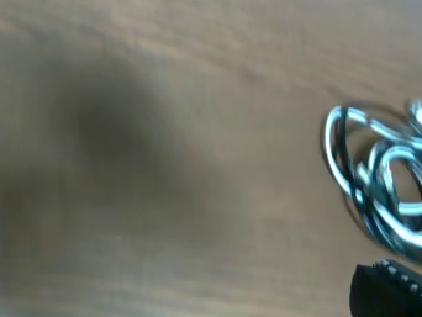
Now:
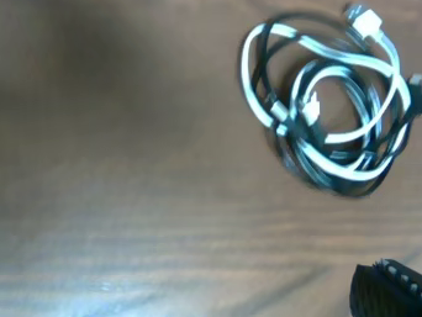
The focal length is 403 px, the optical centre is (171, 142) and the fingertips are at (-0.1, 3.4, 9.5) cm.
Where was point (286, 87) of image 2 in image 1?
[362, 160]
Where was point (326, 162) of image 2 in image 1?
[400, 227]
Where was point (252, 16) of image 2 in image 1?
[331, 101]
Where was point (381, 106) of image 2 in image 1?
out of view
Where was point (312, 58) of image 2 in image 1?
[383, 140]
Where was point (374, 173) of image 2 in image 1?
out of view
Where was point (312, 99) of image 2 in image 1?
[386, 171]
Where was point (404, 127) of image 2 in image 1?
out of view
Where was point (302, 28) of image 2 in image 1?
[373, 115]
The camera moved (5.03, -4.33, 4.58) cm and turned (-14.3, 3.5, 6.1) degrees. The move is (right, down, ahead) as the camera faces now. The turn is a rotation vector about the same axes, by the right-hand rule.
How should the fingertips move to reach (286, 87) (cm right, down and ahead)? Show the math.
Match in image 1: (362, 160)
Lens distortion: small
Corrected for the turn = (362, 160) rotated by (14.3, -3.5, -6.1) degrees = (333, 40)
Disparity in x = 333 - 286 = 47 px
Pixels from centre = 333 - 171 = 162 px
Depth = (focal length * move right - pixels from centre * move ahead) / disparity = (403 * 5.03 - 162 * 4.58) / 47 = (2027.09 - 741.96) / 47 = 1285.13 / 47 = 27.3 cm
Right of the camera = (x - centre x) * depth / focal length = (286 - 171) * 27.3 / 403 = 7.8 cm
Down from the camera = (y - centre y) * depth / focal length = (87 - 142) * 27.3 / 403 = -3.7 cm
From the fingertips = (right, down, depth) - fingertips = (7.8, -3.7, 27.3) - (-0.1, 3.4, 9.5) = (7.9, -7.1, 17.8) cm
Between the fingers? no
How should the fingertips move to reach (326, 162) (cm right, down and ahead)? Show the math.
Match in image 1: (400, 227)
Lens distortion: small
Corrected for the turn = (400, 227) rotated by (14.3, -3.5, -6.1) degrees = (368, 102)
Disparity in y = 102 - 162 = -60 px
Pixels from centre = 102 - 142 = -40 px
Depth = (focal length * move down - pixels from centre * move ahead) / disparity = (403 * (-4.33) - (-40) * 4.58) / (-60) = (-1744.99 - (-183.2)) / (-60) = -1561.79 / (-60) = 26.0 cm
Right of the camera = (x - centre x) * depth / focal length = (326 - 171) * 26.0 / 403 = 10.0 cm
Down from the camera = (y - centre y) * depth / focal length = (162 - 142) * 26.0 / 403 = 1.3 cm
From the fingertips = (right, down, depth) - fingertips = (10.0, 1.3, 26.0) - (-0.1, 3.4, 9.5) = (10.1, -2.1, 16.5) cm
Between the fingers? no
